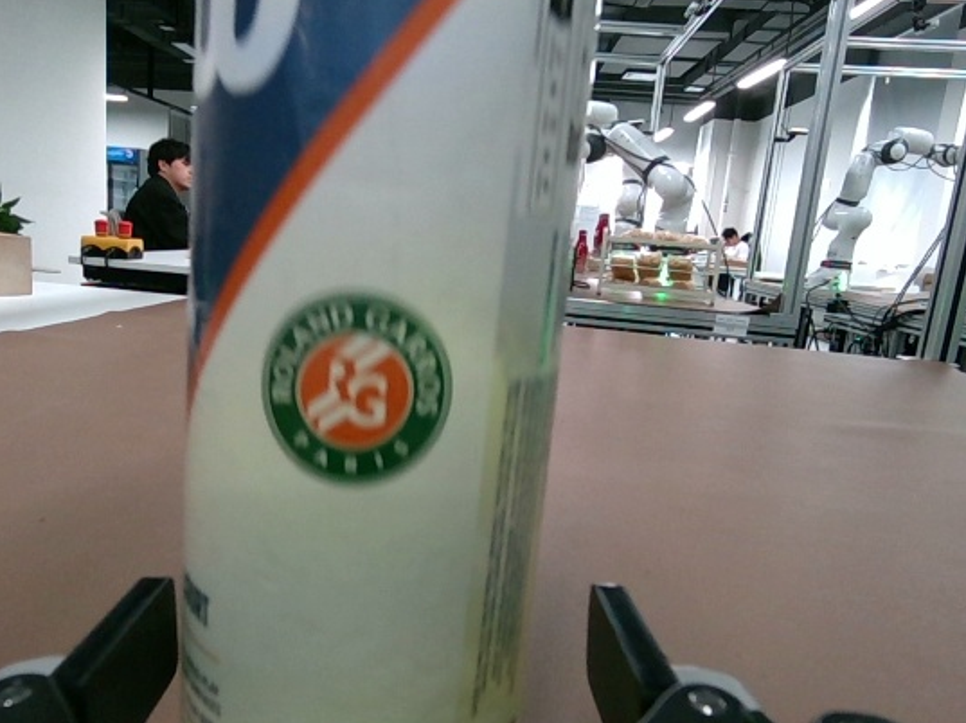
Q: Compute the left/right, up/down and forward/back components of the move to the tennis ball can at 385,353, in the hand frame.
[1] right 0 cm / down 7 cm / back 5 cm [2] right 0 cm / up 7 cm / back 5 cm
A: [2]
Q: For alignment with the round green-and-orange emblem at 358,391, how much vertical motion in the tool frame does the gripper need?
[1] up 6 cm [2] down 6 cm
A: [1]
